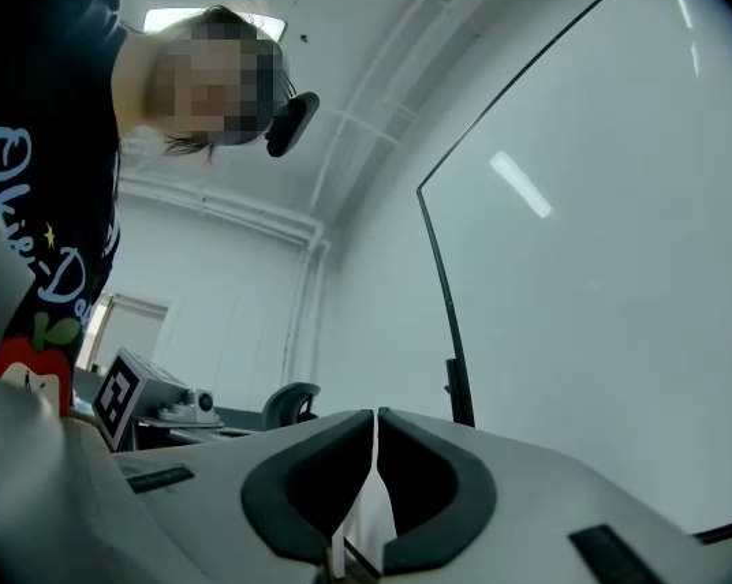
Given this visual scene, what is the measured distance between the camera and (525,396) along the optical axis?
21.8cm

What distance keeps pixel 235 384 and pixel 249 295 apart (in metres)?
0.722

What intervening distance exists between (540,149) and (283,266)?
1965mm

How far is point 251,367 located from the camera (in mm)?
1369

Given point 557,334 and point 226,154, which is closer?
point 557,334

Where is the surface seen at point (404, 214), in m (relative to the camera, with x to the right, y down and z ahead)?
(0.233, -0.472, 1.203)

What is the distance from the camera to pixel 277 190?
2.094 m

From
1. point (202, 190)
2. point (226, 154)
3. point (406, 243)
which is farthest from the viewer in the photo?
point (226, 154)

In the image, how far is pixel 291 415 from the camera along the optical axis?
18.23 inches

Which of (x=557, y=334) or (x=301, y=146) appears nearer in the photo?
(x=557, y=334)

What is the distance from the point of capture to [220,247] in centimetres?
168.2

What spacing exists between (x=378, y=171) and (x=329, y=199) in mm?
609

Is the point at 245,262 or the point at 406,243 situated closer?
the point at 406,243

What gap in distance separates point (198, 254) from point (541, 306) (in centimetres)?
220.6

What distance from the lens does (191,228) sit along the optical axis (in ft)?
5.291

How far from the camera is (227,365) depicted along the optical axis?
1296 mm

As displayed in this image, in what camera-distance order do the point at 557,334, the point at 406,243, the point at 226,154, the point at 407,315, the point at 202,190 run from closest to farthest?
the point at 557,334
the point at 407,315
the point at 406,243
the point at 202,190
the point at 226,154

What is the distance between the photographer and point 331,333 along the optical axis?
1755 millimetres

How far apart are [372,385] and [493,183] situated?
1.015 metres

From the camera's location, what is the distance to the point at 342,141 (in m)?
1.682

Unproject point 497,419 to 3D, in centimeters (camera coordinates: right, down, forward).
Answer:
(19.6, 19.0, 24.1)

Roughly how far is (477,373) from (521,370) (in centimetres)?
7.7

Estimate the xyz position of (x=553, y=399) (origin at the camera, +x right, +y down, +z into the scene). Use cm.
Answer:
(23.7, 13.4, 18.2)
